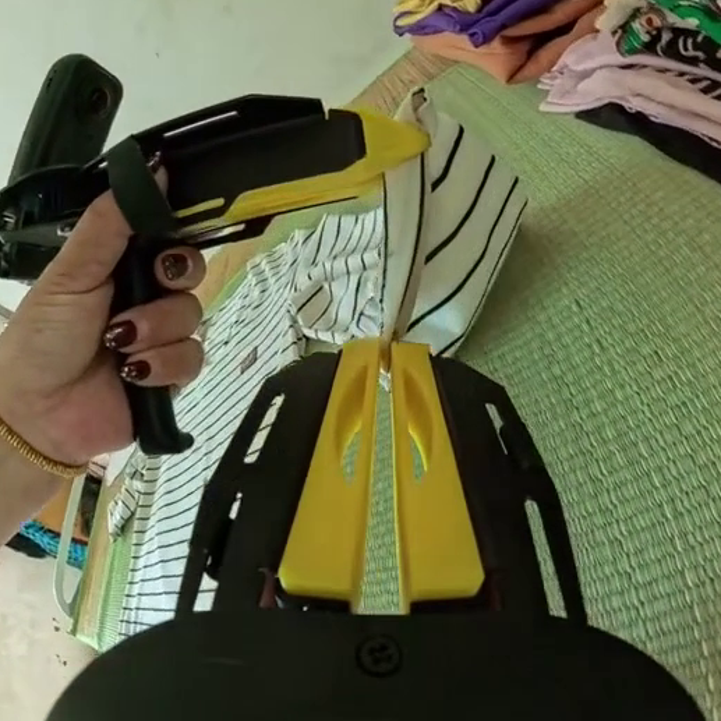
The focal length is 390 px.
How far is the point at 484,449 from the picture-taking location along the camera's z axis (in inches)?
3.16

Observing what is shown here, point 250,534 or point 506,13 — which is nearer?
point 250,534

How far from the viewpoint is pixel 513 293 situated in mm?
223

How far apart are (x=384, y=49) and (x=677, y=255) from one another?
0.71m

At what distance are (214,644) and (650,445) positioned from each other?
0.17 m

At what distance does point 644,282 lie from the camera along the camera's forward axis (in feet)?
0.53

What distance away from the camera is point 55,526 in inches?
71.27

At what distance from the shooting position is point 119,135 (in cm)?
70.4

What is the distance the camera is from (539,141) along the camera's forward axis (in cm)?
25.6

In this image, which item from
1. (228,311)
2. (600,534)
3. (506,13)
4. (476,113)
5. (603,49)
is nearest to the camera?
(600,534)

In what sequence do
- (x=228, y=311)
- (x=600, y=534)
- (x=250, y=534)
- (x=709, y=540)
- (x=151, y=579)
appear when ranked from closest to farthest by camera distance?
1. (x=250, y=534)
2. (x=709, y=540)
3. (x=600, y=534)
4. (x=151, y=579)
5. (x=228, y=311)

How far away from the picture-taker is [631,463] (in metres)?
0.14

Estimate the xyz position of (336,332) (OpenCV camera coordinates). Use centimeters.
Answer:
(-2.1, -2.5, 35.1)

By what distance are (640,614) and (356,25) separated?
0.86 m

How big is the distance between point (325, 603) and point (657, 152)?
277 millimetres

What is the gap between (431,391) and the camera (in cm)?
9.6

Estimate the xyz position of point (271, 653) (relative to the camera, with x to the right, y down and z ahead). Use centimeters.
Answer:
(-1.3, 4.1, 4.5)

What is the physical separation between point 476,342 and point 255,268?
463 millimetres

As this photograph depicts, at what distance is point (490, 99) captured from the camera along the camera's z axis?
1.075 feet

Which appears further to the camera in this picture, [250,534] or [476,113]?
[476,113]

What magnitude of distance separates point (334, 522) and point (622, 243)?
0.21 metres

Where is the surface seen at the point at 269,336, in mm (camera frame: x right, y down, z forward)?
(-108, -28, 460)
